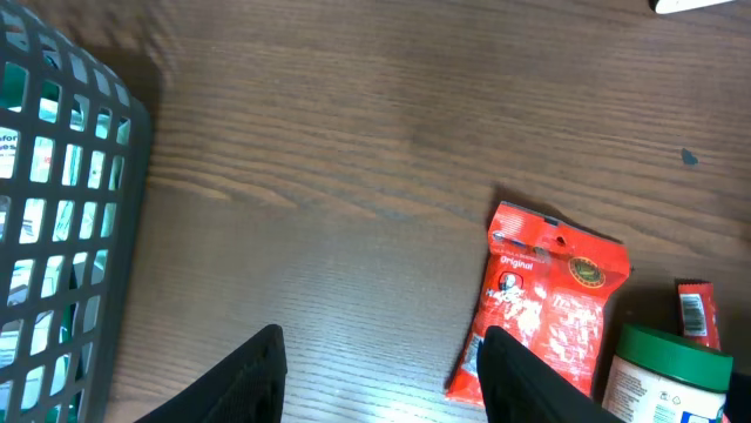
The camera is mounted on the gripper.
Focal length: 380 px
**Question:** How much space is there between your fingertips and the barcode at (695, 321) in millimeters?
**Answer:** 330

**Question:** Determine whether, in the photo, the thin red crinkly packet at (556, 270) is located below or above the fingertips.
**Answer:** above

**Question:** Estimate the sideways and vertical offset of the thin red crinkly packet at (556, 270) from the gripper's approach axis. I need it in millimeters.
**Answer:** 136 to the right / 95 down

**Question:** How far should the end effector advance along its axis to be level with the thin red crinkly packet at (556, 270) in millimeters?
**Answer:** 169

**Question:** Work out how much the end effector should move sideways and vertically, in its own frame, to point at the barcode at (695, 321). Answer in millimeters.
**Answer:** 253 to the right / 138 down

